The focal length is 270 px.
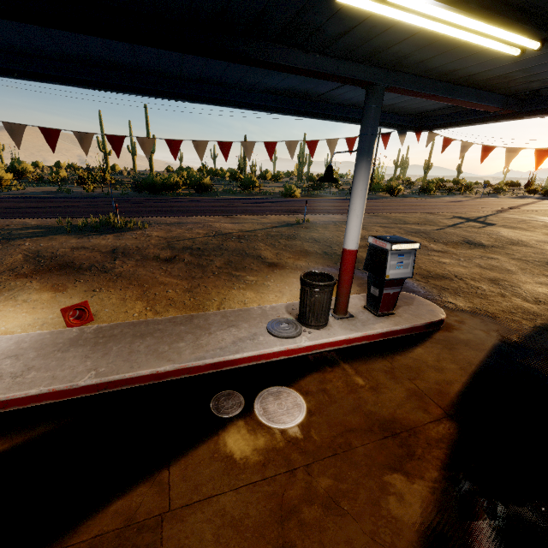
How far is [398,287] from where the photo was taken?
212 inches

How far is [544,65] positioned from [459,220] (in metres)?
15.8

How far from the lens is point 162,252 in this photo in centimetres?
873

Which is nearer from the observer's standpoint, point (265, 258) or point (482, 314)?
point (482, 314)

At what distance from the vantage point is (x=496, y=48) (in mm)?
2740

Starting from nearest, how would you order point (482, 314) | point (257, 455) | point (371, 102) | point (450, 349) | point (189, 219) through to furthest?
point (257, 455) < point (371, 102) < point (450, 349) < point (482, 314) < point (189, 219)

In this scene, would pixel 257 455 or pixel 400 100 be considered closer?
pixel 257 455

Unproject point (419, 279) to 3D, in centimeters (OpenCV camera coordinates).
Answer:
(428, 16, 809)

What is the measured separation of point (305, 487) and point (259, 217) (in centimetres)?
1332

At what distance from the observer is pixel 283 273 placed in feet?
25.7

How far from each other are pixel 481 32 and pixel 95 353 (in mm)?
5940

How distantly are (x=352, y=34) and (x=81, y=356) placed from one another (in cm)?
536

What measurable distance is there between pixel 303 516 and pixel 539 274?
10868mm

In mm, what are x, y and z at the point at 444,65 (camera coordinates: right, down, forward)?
(2344, -2861, 3760)

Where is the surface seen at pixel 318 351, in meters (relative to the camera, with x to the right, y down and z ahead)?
(0.75, 1.31, 4.64)

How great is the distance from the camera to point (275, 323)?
16.2 feet

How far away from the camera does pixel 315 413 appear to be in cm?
346

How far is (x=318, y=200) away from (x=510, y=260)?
49.8ft

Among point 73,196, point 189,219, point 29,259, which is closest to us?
point 29,259

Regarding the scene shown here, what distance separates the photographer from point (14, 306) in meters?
5.37

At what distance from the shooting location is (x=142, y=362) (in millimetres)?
3861

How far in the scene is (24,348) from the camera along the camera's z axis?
401cm

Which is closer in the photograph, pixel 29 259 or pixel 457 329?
pixel 457 329
